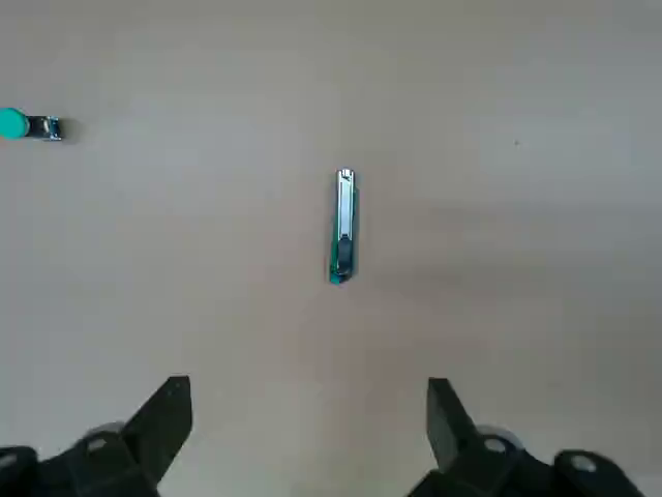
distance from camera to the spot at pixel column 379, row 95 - 574 millimeters
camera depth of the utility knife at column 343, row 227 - 600 millimeters
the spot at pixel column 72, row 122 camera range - 578 millimeters
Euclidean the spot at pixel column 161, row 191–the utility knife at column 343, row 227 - 277 millimeters
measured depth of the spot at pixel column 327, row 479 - 689 millimeters
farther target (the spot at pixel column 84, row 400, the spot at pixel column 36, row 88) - the spot at pixel column 84, row 400
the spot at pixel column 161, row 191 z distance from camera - 597 millimeters
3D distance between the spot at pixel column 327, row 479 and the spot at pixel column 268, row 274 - 375 millimeters
